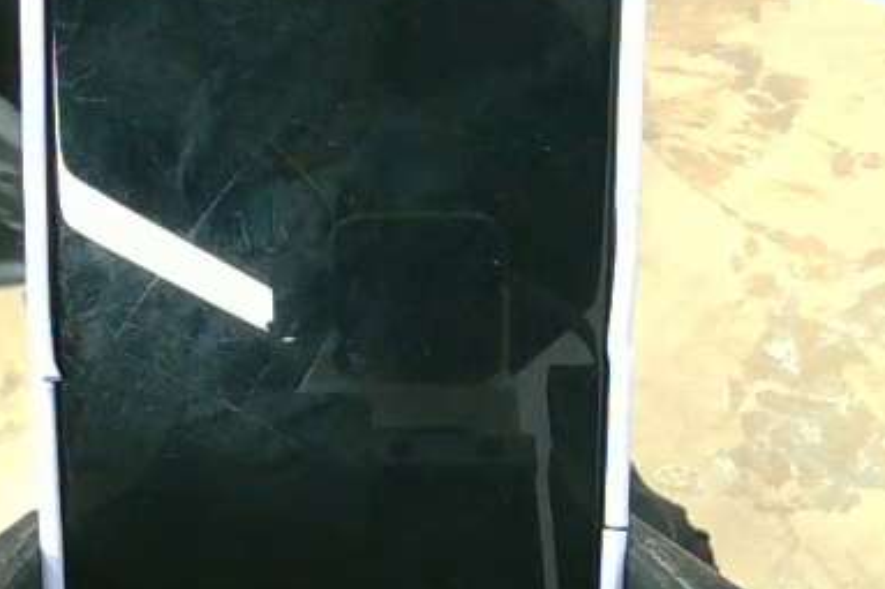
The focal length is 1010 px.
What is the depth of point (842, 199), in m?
0.547
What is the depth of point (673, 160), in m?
0.590
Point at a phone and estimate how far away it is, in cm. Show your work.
Location: (331, 31)
Endpoints: (38, 411), (627, 411)
Apparent size = 627 - 38 = 589 px
Actual size ≈ 7.0 cm
Depth = focal length * actual size / apparent size = 1010 * 7.0 / 589 = 12.0 cm
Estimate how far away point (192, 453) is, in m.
0.118
